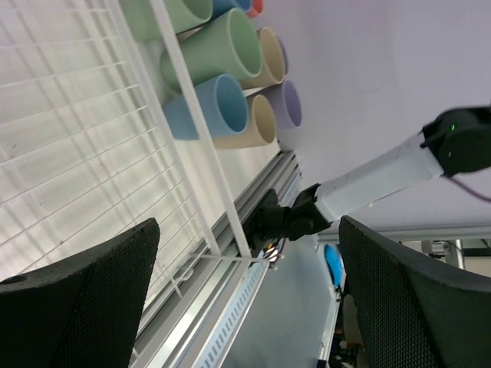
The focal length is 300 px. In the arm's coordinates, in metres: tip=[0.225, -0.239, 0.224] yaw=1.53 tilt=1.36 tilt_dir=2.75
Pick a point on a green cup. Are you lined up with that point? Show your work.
Green cup: pixel (224, 47)
Spot straight below the gripper: (34, 243)
Offset right in the picture ≈ 0.117 m
Offset up in the picture ≈ 0.239 m
Picture right, in the arm's axes = (cos(yaw), sin(yaw)) = (cos(1.53), sin(1.53)) = (0.041, 0.999)
Picture up, in the arm's axes = (-sin(yaw), cos(yaw)) = (-0.999, 0.041)
Move = offset right · picture right + offset up · picture up = 0.117 · (0.041, 0.999) + 0.239 · (-0.999, 0.041) = (-0.234, 0.127) m
Target = tip + move = (0.225, -0.239) + (-0.234, 0.127) = (-0.009, -0.112) m
Length of the move = √((-0.234)² + 0.127²) = 0.266 m
Lined up (within 0.02 m)? 0.266 ≥ 0.02, so no
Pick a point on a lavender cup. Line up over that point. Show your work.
Lavender cup: pixel (281, 96)
Spot straight below the gripper: (34, 243)
Offset right in the picture ≈ 0.269 m
Offset up in the picture ≈ 0.252 m
Picture right, in the arm's axes = (cos(yaw), sin(yaw)) = (cos(1.53), sin(1.53)) = (0.041, 0.999)
Picture up, in the arm's axes = (-sin(yaw), cos(yaw)) = (-0.999, 0.041)
Move = offset right · picture right + offset up · picture up = 0.269 · (0.041, 0.999) + 0.252 · (-0.999, 0.041) = (-0.241, 0.279) m
Target = tip + move = (0.225, -0.239) + (-0.241, 0.279) = (-0.016, 0.040) m
Length of the move = √((-0.241)² + 0.279²) = 0.369 m
Lined up already (within 0.02 m)? 0.369 ≥ 0.02, so no
